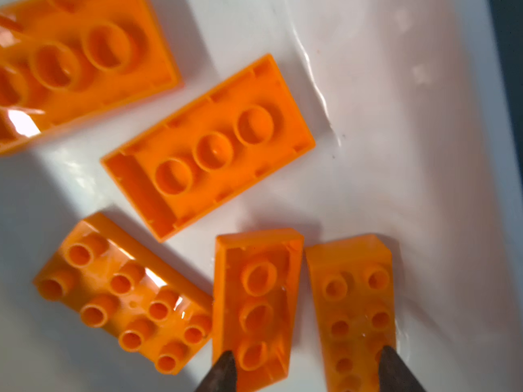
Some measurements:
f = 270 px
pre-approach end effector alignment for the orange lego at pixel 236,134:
2.0 cm left; 6.8 cm up
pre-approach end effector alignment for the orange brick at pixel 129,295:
6.4 cm left; 1.5 cm up
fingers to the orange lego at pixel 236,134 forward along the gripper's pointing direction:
3.1 cm
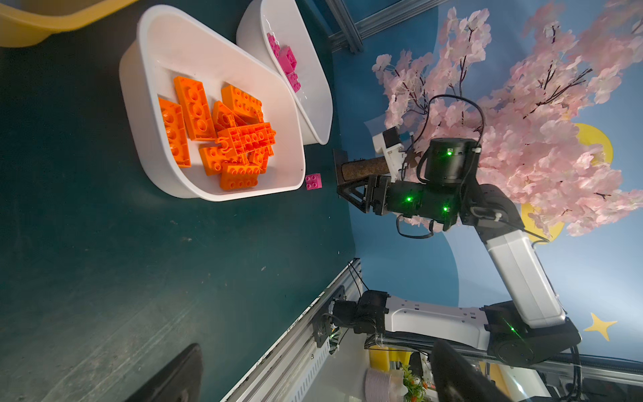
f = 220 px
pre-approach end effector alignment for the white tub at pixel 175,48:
14.4 cm left; 13.3 cm up
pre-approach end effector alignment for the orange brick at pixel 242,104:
10.3 cm left; 8.4 cm up
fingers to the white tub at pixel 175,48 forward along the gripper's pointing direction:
22.3 cm
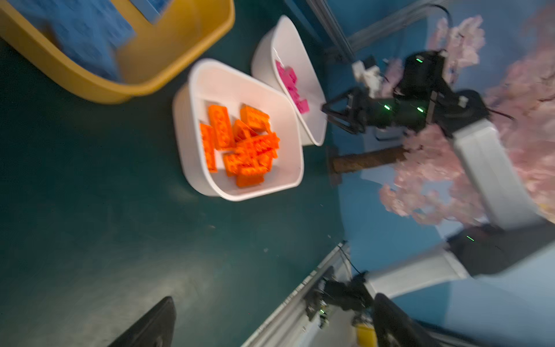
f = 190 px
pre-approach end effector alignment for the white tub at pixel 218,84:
7.7 cm left; 9.0 cm up
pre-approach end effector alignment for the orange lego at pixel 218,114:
8.1 cm left; 5.2 cm up
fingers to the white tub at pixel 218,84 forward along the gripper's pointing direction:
25.1 cm
